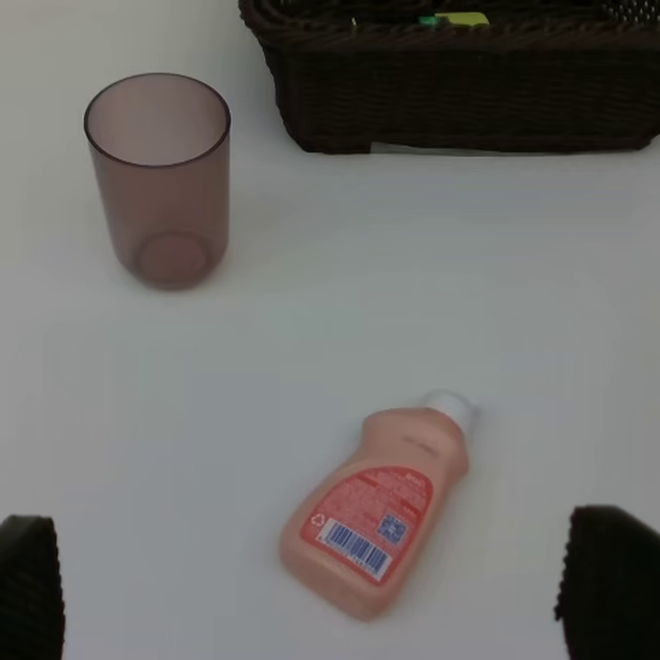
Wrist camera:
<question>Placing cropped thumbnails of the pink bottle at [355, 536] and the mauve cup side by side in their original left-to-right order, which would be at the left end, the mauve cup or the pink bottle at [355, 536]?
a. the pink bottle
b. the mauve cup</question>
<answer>b</answer>
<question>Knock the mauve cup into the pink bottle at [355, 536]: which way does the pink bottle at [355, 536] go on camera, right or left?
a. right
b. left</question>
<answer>a</answer>
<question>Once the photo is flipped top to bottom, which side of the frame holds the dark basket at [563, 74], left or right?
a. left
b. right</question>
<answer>b</answer>
